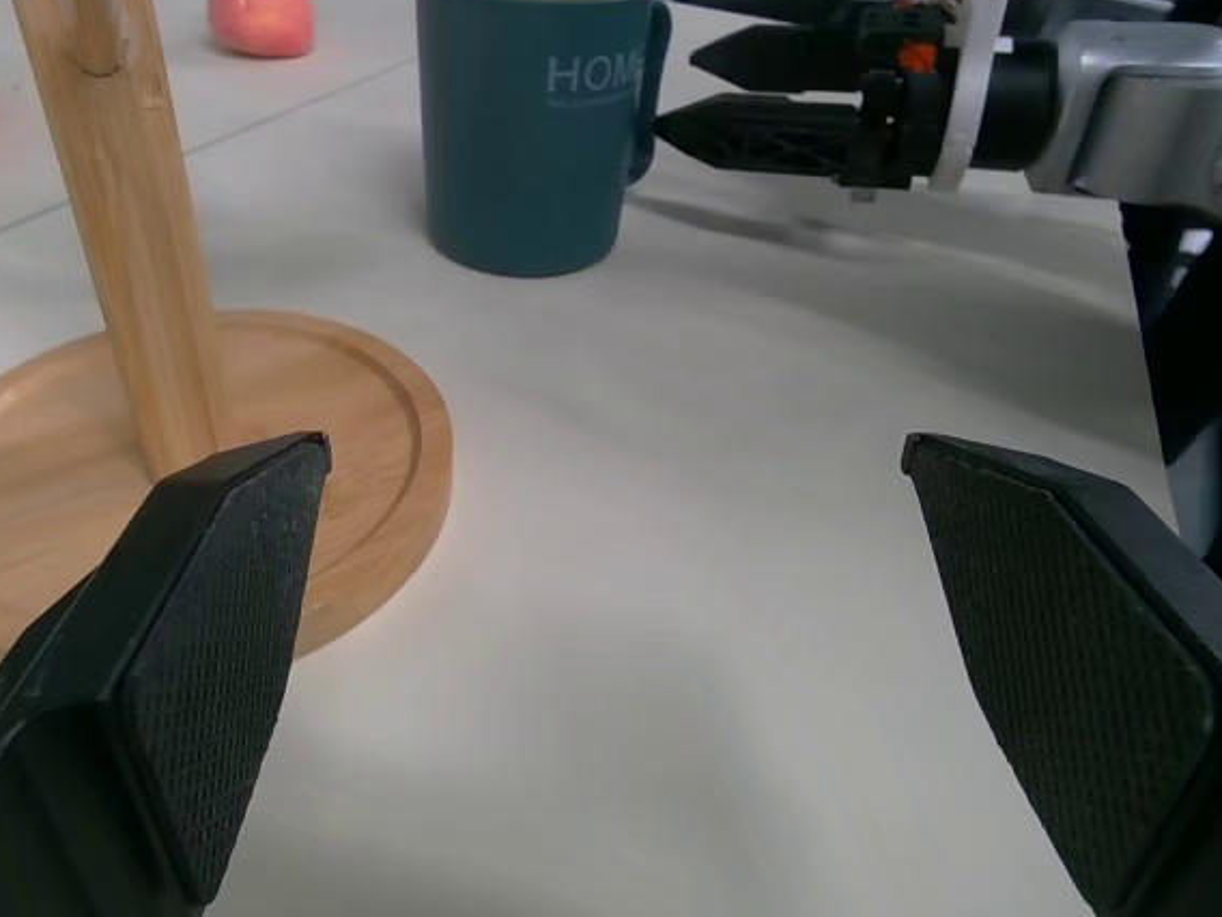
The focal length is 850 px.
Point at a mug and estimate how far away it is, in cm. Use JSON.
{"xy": [532, 110], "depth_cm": 27.7}
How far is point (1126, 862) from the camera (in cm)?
6.3
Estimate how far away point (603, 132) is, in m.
0.290
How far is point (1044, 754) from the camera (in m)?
0.073
